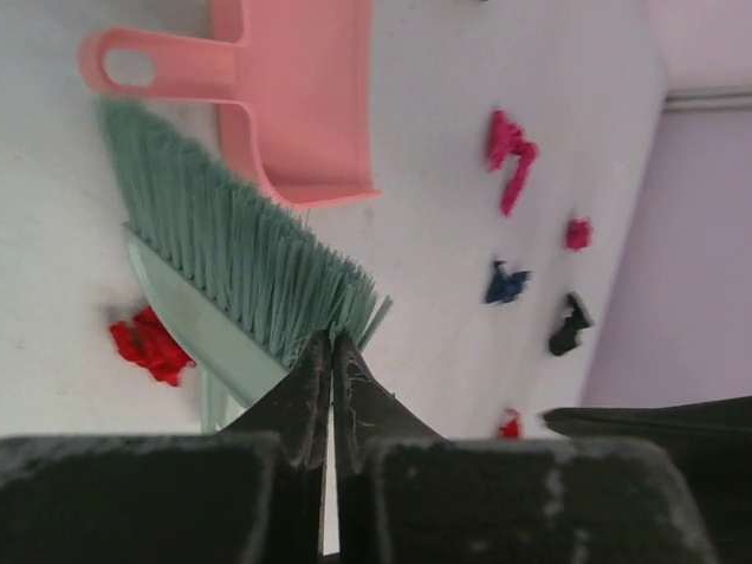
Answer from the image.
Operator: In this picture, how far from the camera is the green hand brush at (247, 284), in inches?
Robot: Somewhere near 6.2in.
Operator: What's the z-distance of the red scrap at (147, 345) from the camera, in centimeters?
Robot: It's 24.6cm away.
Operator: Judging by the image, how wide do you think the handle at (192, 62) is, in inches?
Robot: roughly 1.0in
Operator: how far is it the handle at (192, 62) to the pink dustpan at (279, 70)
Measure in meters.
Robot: The distance is about 0.080m.
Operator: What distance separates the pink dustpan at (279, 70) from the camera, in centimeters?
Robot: Looks like 29.2cm.
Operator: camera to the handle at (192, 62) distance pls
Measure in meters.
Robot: 0.222m.
